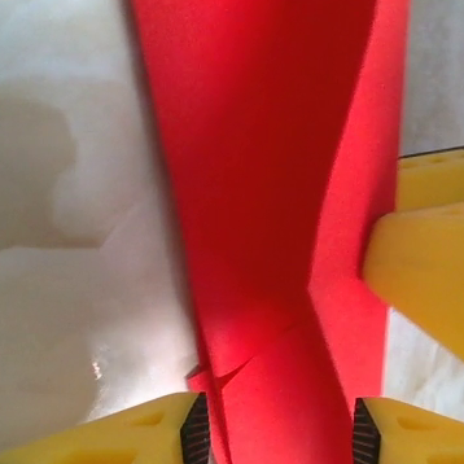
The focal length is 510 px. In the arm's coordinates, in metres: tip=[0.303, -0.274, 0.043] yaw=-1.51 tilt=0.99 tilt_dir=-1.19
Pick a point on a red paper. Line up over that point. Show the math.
Red paper: at (274, 42)
Spot straight below the gripper: (171, 377)
Error right in the image ≈ 0.016 m
Error up in the image ≈ 0.069 m
Image right, in the arm's axes = (cos(yaw), sin(yaw)) = (cos(-1.51), sin(-1.51)) = (0.061, -0.998)
Image up, in the arm's axes = (-sin(yaw), cos(yaw)) = (0.998, 0.061)
Move = error right × image right + error up × image up = 0.016 × (0.061, -0.998) + 0.069 × (0.998, 0.061) = (0.070, -0.012) m
New position = tip + move = (0.303, -0.274) + (0.070, -0.012) = (0.373, -0.286) m
Length of the move = √(0.070² + (-0.012)²) = 0.071 m
Lined up already (within 0.02 m)? 0.071 ≥ 0.02, so no
